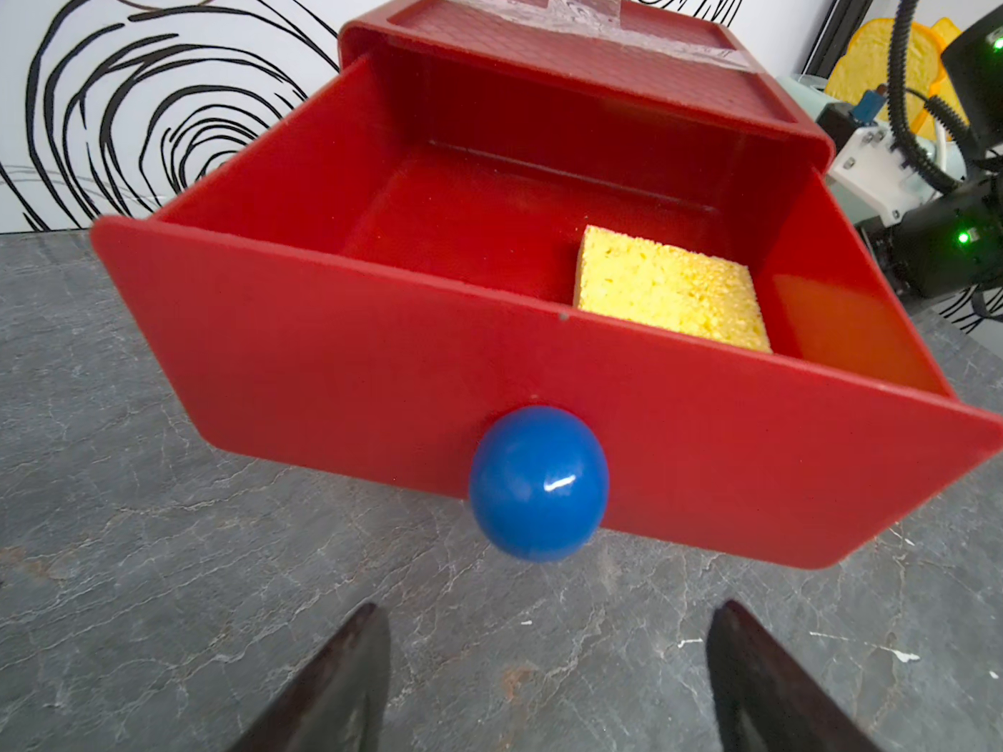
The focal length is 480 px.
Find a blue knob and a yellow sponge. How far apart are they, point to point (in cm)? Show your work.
Blue knob: at (539, 472), depth ≈ 9.3 cm
Yellow sponge: at (644, 282), depth ≈ 19.0 cm
Gap in the image plane ≈ 6.2 cm
Depth gap = 19.0 - 9.3 = 9.7 cm
Total distance = √(gap in the image plane² + depth gap²) = √(6.2² + 9.7²) = 11.5 cm
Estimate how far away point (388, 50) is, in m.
0.20
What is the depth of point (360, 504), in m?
0.28
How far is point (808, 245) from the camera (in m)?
0.18
